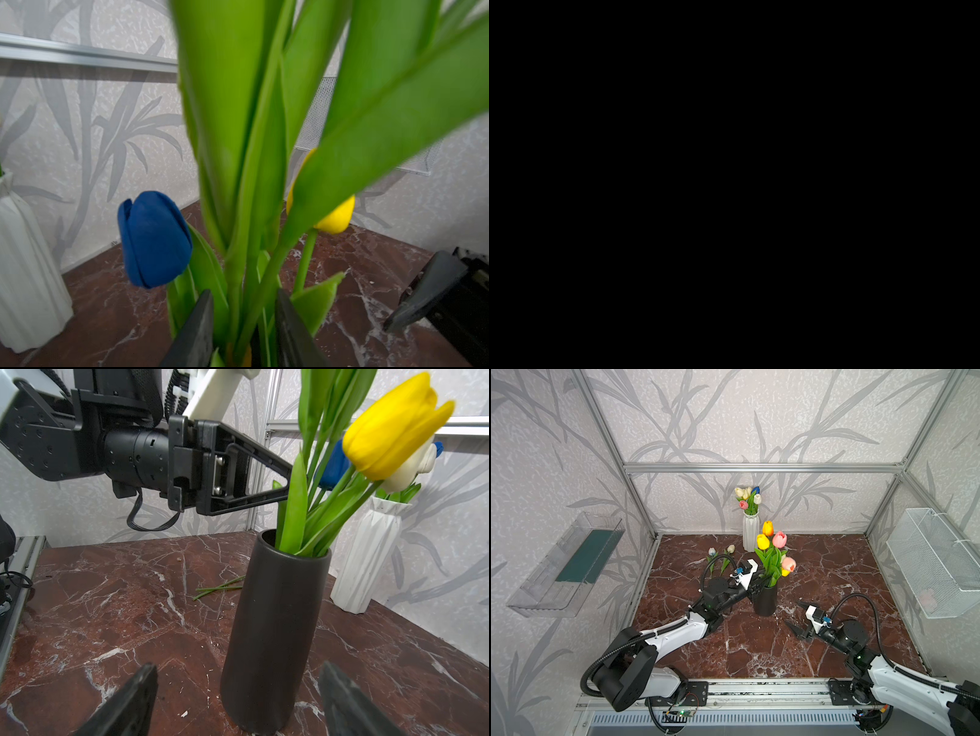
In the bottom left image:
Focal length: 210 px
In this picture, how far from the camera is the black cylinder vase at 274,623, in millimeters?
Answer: 184 mm, roughly.
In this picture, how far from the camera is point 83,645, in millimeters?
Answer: 300 mm, roughly.
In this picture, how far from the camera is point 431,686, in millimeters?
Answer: 351 mm, roughly.
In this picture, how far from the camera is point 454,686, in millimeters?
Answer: 360 mm, roughly.
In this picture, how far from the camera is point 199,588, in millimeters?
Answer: 471 mm, roughly.
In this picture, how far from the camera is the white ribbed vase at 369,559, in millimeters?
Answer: 440 mm, roughly.
